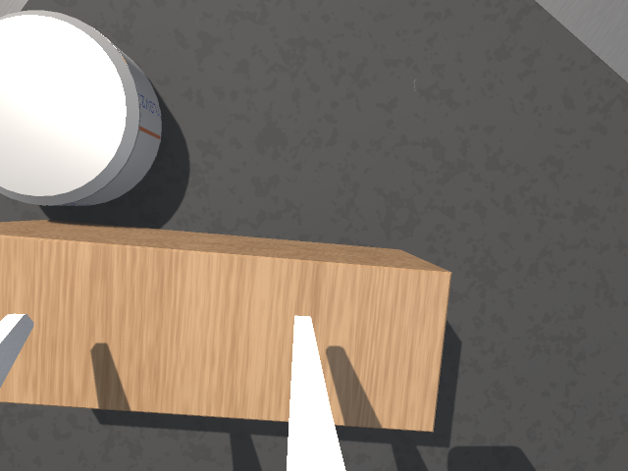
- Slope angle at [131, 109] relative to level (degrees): 45
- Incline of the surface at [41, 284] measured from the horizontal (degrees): 0
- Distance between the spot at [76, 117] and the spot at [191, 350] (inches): 4.5
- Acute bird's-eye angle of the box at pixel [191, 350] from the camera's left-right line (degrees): 5
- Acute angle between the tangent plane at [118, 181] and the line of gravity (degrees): 1
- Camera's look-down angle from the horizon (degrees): 85
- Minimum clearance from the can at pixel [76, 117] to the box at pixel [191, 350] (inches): 0.4
